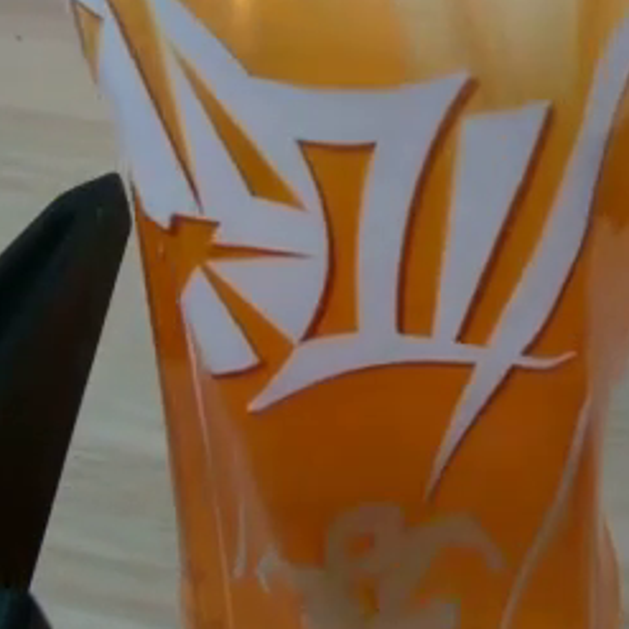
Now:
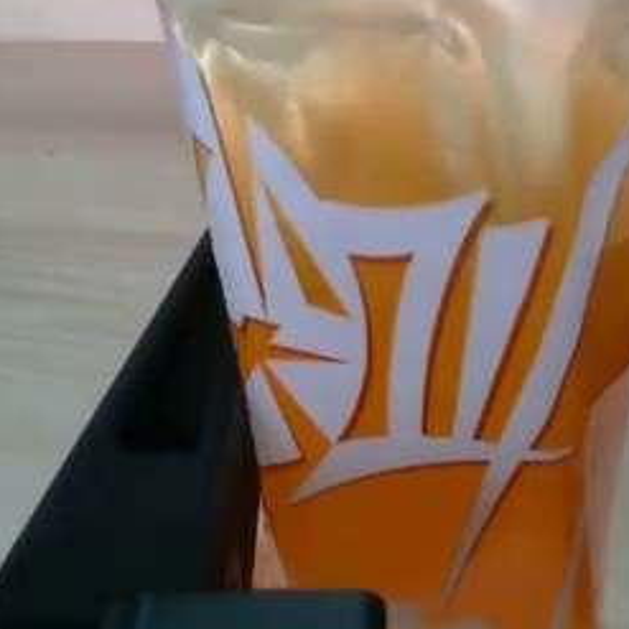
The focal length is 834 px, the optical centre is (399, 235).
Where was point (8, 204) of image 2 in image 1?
out of view
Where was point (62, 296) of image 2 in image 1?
[24, 185]
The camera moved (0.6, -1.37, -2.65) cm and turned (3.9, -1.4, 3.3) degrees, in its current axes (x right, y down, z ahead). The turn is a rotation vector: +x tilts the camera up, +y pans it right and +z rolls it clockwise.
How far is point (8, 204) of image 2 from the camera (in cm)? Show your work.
Match in image 1: out of view, so can't triangulate
Estimated depth ≈ 38.0 cm
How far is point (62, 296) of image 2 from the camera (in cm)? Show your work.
Match in image 1: (24, 185)
Lens distortion: small
Without the rotation = (24, 185) rotated by (-3.9, 1.4, -3.3) degrees = (48, 263)
Shift in y = 263 - 296 = -33 px
Pixels from centre = 263 - 235 = 28 px
Depth = (focal length * move down - pixels from centre * move ahead) / shift = (834 * (-1.37) - 28 * (-2.65)) / (-33) = (-1142.58 - (-74.2)) / (-33) = -1068.38 / (-33) = 32.4 cm
